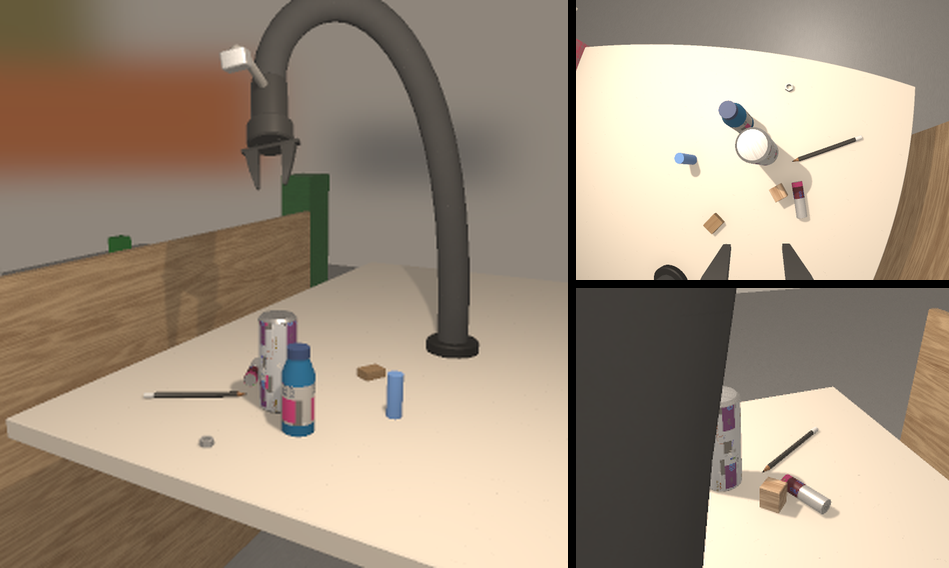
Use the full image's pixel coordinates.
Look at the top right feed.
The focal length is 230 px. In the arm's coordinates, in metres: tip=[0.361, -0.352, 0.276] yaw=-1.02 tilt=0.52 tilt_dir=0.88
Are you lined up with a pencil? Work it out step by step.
Pencil: pixel (828, 148)
Where the gripper would land: (784, 198)
Gap right in the image: about 0.089 m
Gap up in the image: about 0.094 m
Image right, in the arm's axes = (cos(yaw), sin(yaw)) = (cos(-1.02), sin(-1.02)) = (0.523, -0.852)
Image up, in the arm's axes = (-sin(yaw), cos(yaw)) = (0.852, 0.523)
Move = gap right * image right + gap up * image up = 0.089 * (0.523, -0.852) + 0.094 * (0.852, 0.523) = (0.127, -0.027) m
Goal = tip + move = (0.361, -0.352) + (0.127, -0.027) = (0.488, -0.379) m
Distance to move = sqrt(0.127^2 + (-0.027)^2) = 0.130 m
Lined up (within 0.02 m)? 0.130 >= 0.02, so no
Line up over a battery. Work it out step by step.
Battery: pixel (799, 199)
Where the gripper would land: (784, 198)
Gap right in the image: about 0.030 m
Gap up in the image: about -0.001 m
Image right, in the arm's axes = (cos(yaw), sin(yaw)) = (cos(-1.02), sin(-1.02)) = (0.523, -0.852)
Image up, in the arm's axes = (-sin(yaw), cos(yaw)) = (0.852, 0.523)
Move = gap right * image right + gap up * image up = 0.030 * (0.523, -0.852) + (-0.001) * (0.852, 0.523) = (0.015, -0.026) m
Goal = tip + move = (0.361, -0.352) + (0.015, -0.026) = (0.376, -0.378) m
Distance to move = sqrt(0.015^2 + (-0.026)^2) = 0.030 m
Lined up already (within 0.02 m)? 0.030 >= 0.02, so no
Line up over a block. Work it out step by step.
Block: pixel (778, 192)
Where the gripper would land: (784, 198)
Gap right in the image: about -0.008 m
Gap up in the image: about 0.014 m
Image right, in the arm's axes = (cos(yaw), sin(yaw)) = (cos(-1.02), sin(-1.02)) = (0.523, -0.852)
Image up, in the arm's axes = (-sin(yaw), cos(yaw)) = (0.852, 0.523)
Move = gap right * image right + gap up * image up = -0.008 * (0.523, -0.852) + 0.014 * (0.852, 0.523) = (0.008, 0.014) m
Goal = tip + move = (0.361, -0.352) + (0.008, 0.014) = (0.369, -0.338) m
Distance to move = sqrt(0.008^2 + 0.014^2) = 0.016 m
Lined up already (within 0.02 m)? 0.016 < 0.02, so yes
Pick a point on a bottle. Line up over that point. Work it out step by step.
Bottle: pixel (735, 115)
Where the gripper would land: (784, 198)
Gap right in the image: about -0.069 m
Gap up in the image: about 0.143 m
Image right, in the arm's axes = (cos(yaw), sin(yaw)) = (cos(-1.02), sin(-1.02)) = (0.523, -0.852)
Image up, in the arm's axes = (-sin(yaw), cos(yaw)) = (0.852, 0.523)
Move = gap right * image right + gap up * image up = -0.069 * (0.523, -0.852) + 0.143 * (0.852, 0.523) = (0.086, 0.134) m
Goal = tip + move = (0.361, -0.352) + (0.086, 0.134) = (0.447, -0.218) m
Distance to move = sqrt(0.086^2 + 0.134^2) = 0.159 m
Lined up already (within 0.02 m)? 0.159 >= 0.02, so no
